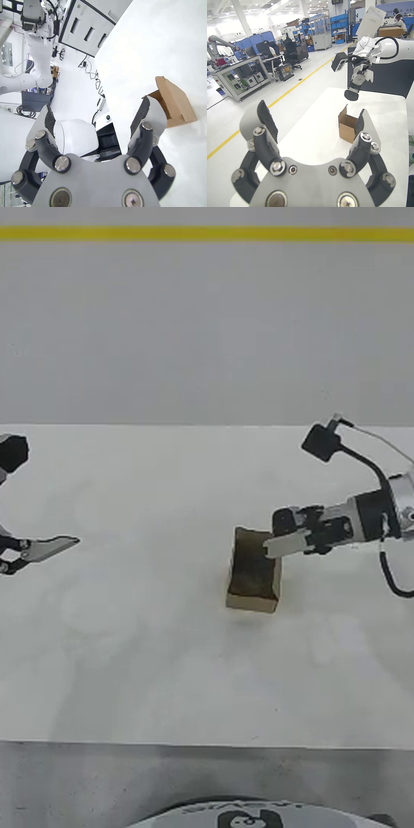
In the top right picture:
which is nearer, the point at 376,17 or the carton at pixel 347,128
the carton at pixel 347,128
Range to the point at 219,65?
7.5 ft
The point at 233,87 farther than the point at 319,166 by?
7.9 ft
